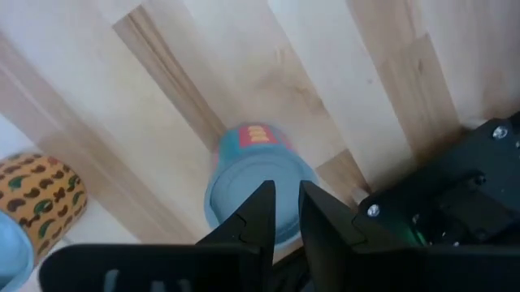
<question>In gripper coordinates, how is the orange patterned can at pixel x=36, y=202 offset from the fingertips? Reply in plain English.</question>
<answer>13.7 cm to the left, 2.4 cm down and 3.0 cm forward in the hand's frame.</answer>
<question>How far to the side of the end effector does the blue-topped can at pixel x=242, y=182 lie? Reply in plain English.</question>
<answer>Looks like 2.2 cm to the left.</answer>
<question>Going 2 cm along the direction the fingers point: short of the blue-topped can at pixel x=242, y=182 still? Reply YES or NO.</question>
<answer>YES.</answer>
